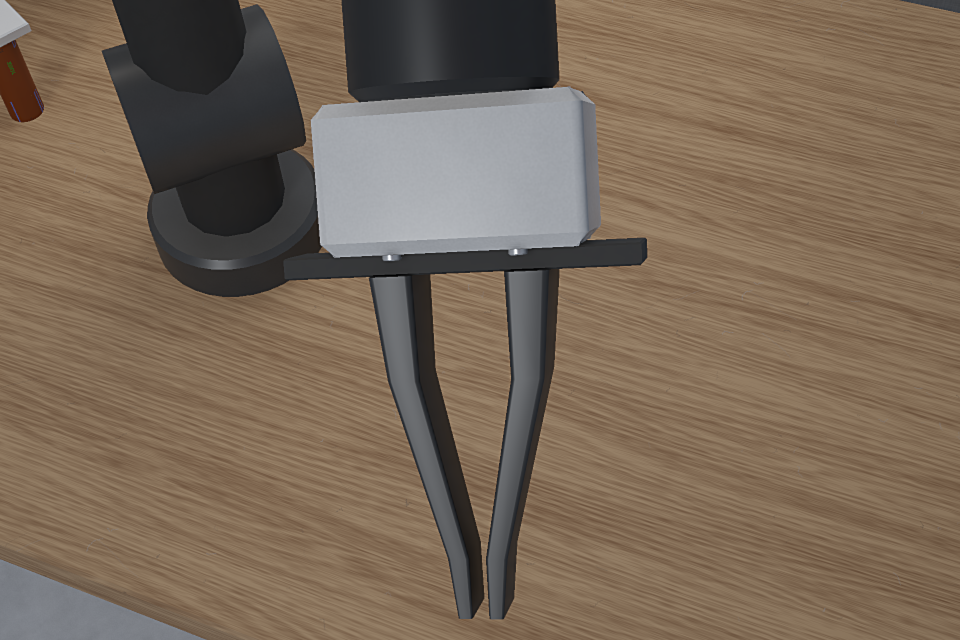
The spot at pixel (810, 248) appears at a camera distance of 77.7 centimeters.
The spot at pixel (926, 477) and the spot at pixel (810, 248) sit about 16.8 centimeters from each other.
distance from the spot at pixel (379, 368) to the spot at pixel (9, 96) is roughly 33.8 centimeters
Seen from the camera, the spot at pixel (926, 477) lies at a depth of 67.9 centimeters.
The distance separating the spot at pixel (349, 201) and the spot at pixel (125, 112) is roughly 37.2 centimeters.
From the viewpoint, the spot at pixel (379, 368) is farther than the spot at pixel (349, 201) by approximately 40.9 centimeters.
The depth of the spot at pixel (9, 96) is 84.6 centimeters.
The z-distance from the camera to the spot at pixel (805, 153) is 82.4 centimeters.
